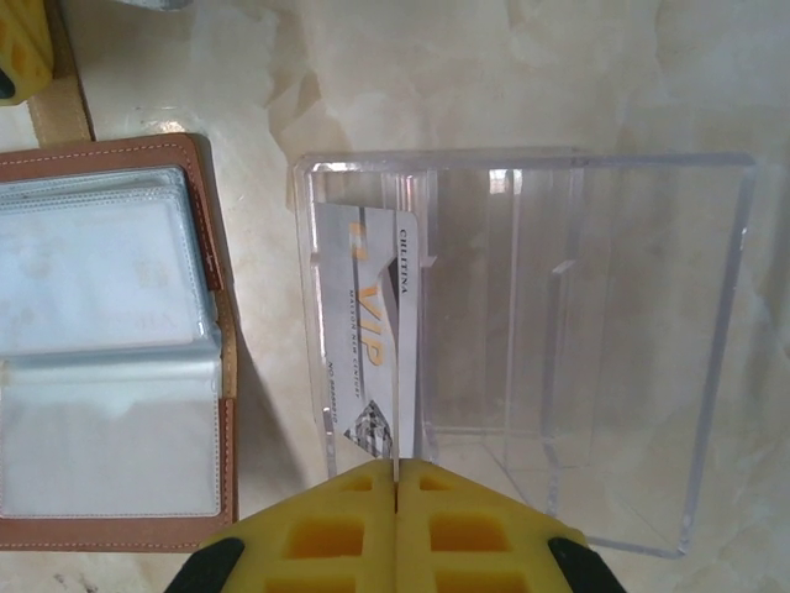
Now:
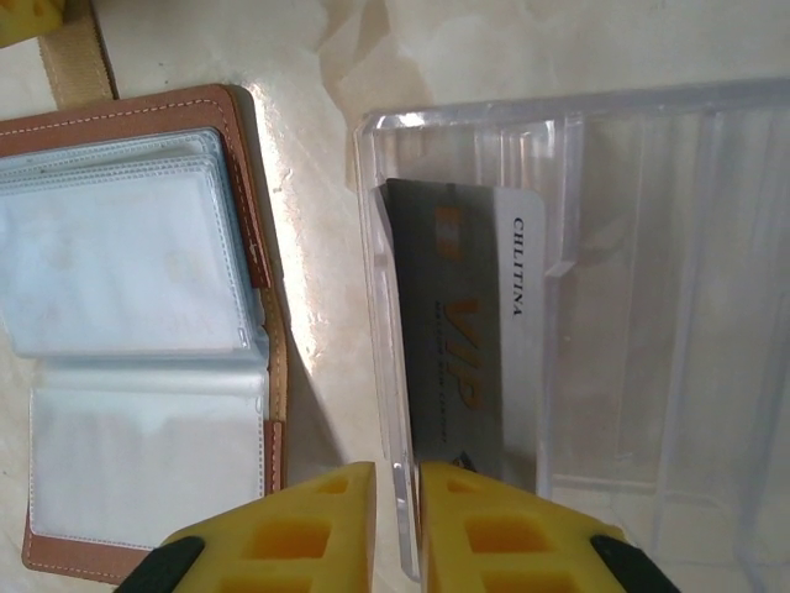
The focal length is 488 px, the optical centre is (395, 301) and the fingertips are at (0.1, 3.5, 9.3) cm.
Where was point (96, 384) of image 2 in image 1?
[67, 377]
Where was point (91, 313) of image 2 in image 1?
[66, 315]
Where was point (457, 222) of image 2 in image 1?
[364, 233]
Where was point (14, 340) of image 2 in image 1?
out of view
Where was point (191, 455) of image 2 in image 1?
[154, 433]
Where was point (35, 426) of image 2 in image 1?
[3, 420]
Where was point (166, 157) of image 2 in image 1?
[139, 187]
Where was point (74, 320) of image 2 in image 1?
[49, 322]
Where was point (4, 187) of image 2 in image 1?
out of view
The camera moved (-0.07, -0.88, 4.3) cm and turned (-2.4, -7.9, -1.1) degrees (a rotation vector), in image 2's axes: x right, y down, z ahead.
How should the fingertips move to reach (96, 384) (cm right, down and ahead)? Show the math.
Match in image 1: (67, 377)
Lens distortion: small
Without the rotation = (67, 377) rotated by (2.4, 7.9, 1.1) degrees = (157, 346)
Parallax in x = 157 - 96 = 61 px
Pixels from centre = 157 - 395 = -238 px
Depth = (focal length * move right - pixels from centre * move ahead) / parallax = (488 * (-0.07) - (-238) * 4.3) / 61 = (-34.16 - (-1023.4)) / 61 = 989.24 / 61 = 16.2 cm
Right of the camera ≈ -10.1 cm
Down from the camera ≈ 2.8 cm
From the fingertips = (right, down, depth) - fingertips = (-10.1, 2.8, 16.2) - (0.1, 3.5, 9.3) = (-10.2, -0.7, 6.9) cm
Between the fingers? no
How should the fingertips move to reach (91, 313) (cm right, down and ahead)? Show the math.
Match in image 1: (66, 315)
Lens distortion: small
Without the rotation = (66, 315) rotated by (2.4, 7.9, 1.1) degrees = (156, 289)
Parallax in x = 156 - 91 = 65 px
Pixels from centre = 156 - 395 = -239 px
Depth = (focal length * move right - pixels from centre * move ahead) / parallax = (488 * (-0.07) - (-239) * 4.3) / 65 = (-34.16 - (-1027.7)) / 65 = 993.54 / 65 = 15.3 cm
Right of the camera = (x - centre x) * depth / focal length = (91 - 395) * 15.3 / 488 = -9.5 cm
Down from the camera = (y - centre y) * depth / focal length = (313 - 301) * 15.3 / 488 = 0.4 cm
From the fingertips = (right, down, depth) - fingertips = (-9.5, 0.4, 15.3) - (0.1, 3.5, 9.3) = (-9.6, -3.1, 6.0) cm
Between the fingers? no
